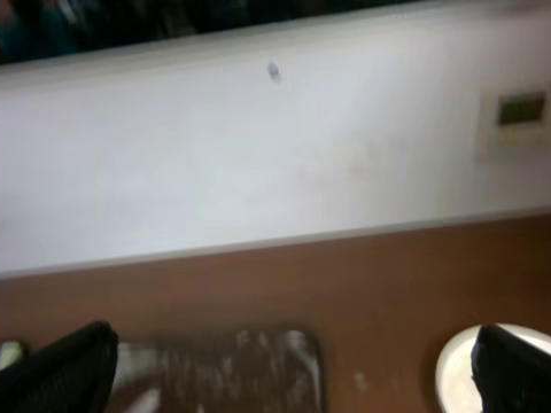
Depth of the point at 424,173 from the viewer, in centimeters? 68.8 centimetres
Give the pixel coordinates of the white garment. not in the image
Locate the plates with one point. 459,373
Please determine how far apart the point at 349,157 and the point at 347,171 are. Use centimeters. 2.8 centimetres
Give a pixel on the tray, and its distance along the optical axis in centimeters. 220,361, 54.0 centimetres
